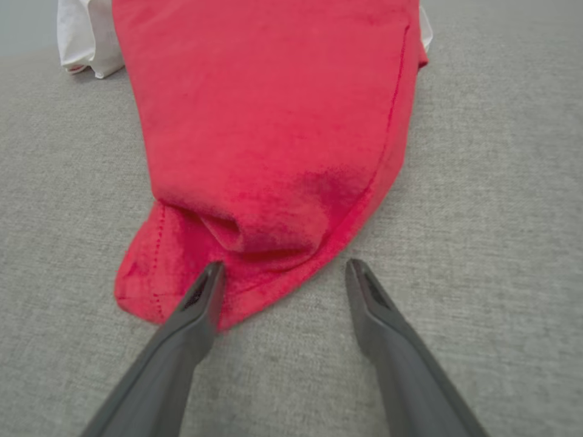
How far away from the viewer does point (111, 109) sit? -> roughly 178 mm
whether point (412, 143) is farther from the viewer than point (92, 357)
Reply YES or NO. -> YES
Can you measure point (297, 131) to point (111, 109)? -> roughly 147 mm
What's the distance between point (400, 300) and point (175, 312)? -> roughly 62 mm
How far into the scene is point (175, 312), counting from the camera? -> roughly 77 mm
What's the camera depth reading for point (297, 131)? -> roughly 92 mm
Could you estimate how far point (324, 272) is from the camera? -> roughly 94 mm
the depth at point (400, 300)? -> roughly 87 mm
